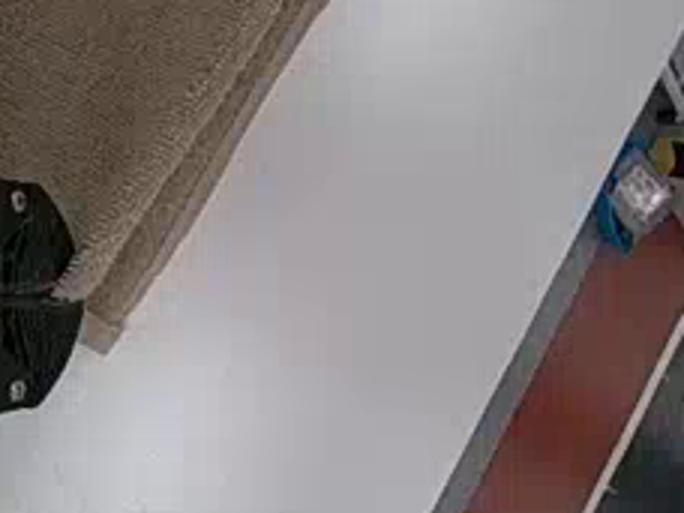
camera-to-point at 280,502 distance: 36.4 cm.
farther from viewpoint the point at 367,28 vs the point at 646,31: The point at 646,31.
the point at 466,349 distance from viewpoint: 44.2 cm.
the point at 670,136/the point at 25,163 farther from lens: The point at 670,136.
